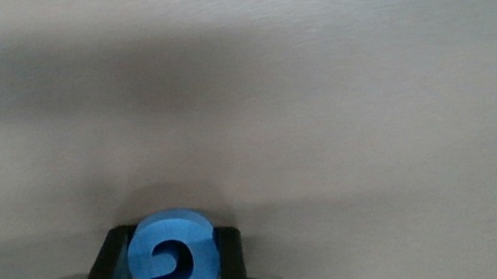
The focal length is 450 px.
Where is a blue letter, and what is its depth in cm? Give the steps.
Pixel: (171, 258)
Endpoints: (130, 267), (218, 249)
Size in the image = sqrt((218 - 130)^2 + (267 - 249)^2) = 90 px
Physical size: about 3.0 cm
Depth = focal length * physical size / size in the image = 450 * 3.0 / 90 = 15.0 cm
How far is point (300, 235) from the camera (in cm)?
15.6
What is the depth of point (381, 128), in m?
0.151
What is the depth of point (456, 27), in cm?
14.6
